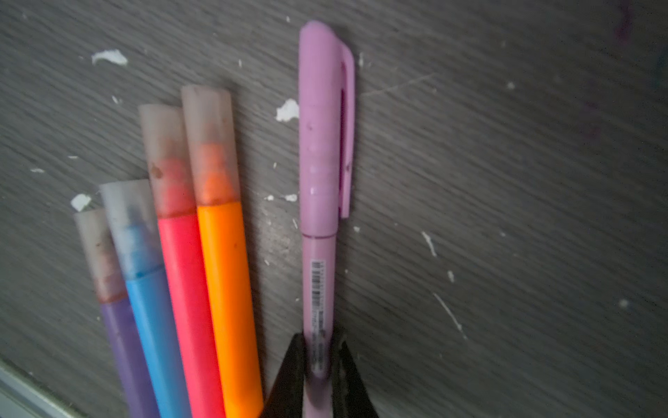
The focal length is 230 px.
How far away from the viewer does the point at column 84, row 215 sit? Roughly is fine. Answer in a sentence.
The estimated depth of the point at column 84, row 215 from the camera is 9 centimeters.

Estimate depth: the point at column 105, row 256. Roughly is fine. Answer in a sentence.
Looking through the camera, the point at column 105, row 256 is about 9 centimeters away.

Estimate the distance from the camera to the point at column 79, row 203. Roughly is fine. Answer in a sentence.
The camera is separated from the point at column 79, row 203 by 11 centimeters.

Need depth of the point at column 244, row 266 from the camera. Roughly is fine. Answer in a sentence.
The distance from the camera to the point at column 244, row 266 is 9 centimeters.

Camera distance of the point at column 196, row 143? Roughly is fine. Answer in a sentence.
The photo places the point at column 196, row 143 at a depth of 8 centimeters.

Camera-to-point at column 253, row 230 range? Roughly is fine. Answer in a sentence.
The point at column 253, row 230 appears at a camera distance of 9 centimeters.

Tell me how far into the scene the point at column 502, row 251 sits, measured from the camera. Roughly is fine. Answer in a sentence.
The point at column 502, row 251 is at a depth of 8 centimeters.

